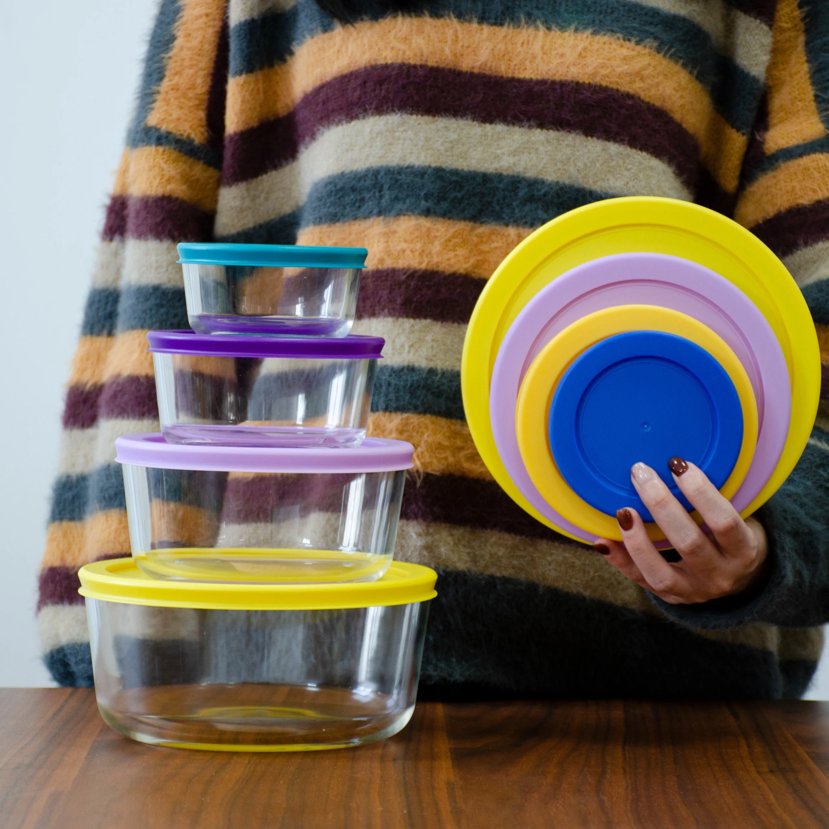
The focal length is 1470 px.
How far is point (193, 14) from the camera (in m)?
1.118
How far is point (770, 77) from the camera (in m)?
1.080
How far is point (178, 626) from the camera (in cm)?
83.4
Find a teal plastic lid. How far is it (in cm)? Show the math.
Position in the image: (270, 255)
Opposite edges: (179, 252), (365, 259)
Span in the image = √((365 - 179)² + (259 - 252)²) = 186 px
Physical span ≈ 10.6 cm
Distance from the camera = focal length · physical span / span in the image = 1470 · 10.6 / 186 = 83.8 cm
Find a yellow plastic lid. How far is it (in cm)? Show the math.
Position in the image: (255, 595)
Opposite edges: (80, 588), (436, 593)
Span in the image = √((436 - 80)² + (593 - 588)²) = 356 px
Physical span ≈ 20.1 cm
Distance from the camera = focal length · physical span / span in the image = 1470 · 20.1 / 356 = 83.0 cm
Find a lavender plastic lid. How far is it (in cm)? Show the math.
Position in the image: (264, 457)
Opposite edges: (115, 452), (411, 459)
Span in the image = √((411 - 115)² + (459 - 452)²) = 296 px
Physical span ≈ 16.6 cm
Distance from the camera = focal length · physical span / span in the image = 1470 · 16.6 / 296 = 82.4 cm
